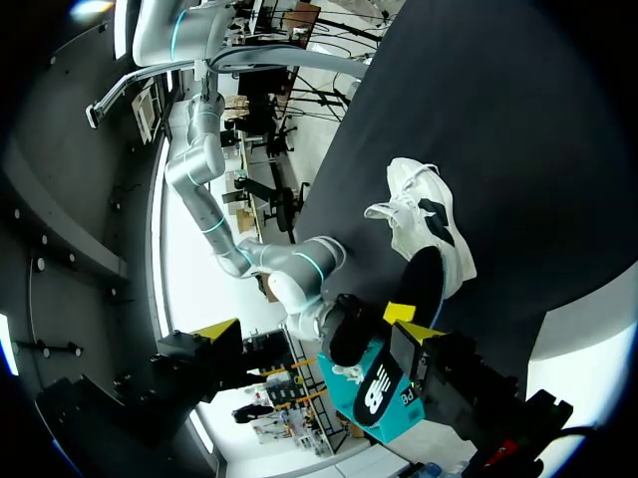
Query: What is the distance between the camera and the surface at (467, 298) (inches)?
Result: Approx. 12.7 in.
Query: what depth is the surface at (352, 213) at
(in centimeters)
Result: Approx. 65.6 cm.
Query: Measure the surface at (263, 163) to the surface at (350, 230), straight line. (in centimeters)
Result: Approx. 417.3 cm.
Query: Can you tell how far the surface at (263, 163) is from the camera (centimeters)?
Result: Approx. 427.4 cm.
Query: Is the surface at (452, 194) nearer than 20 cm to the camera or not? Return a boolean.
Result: False
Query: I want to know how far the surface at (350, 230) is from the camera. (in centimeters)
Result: Approx. 68.9 cm.
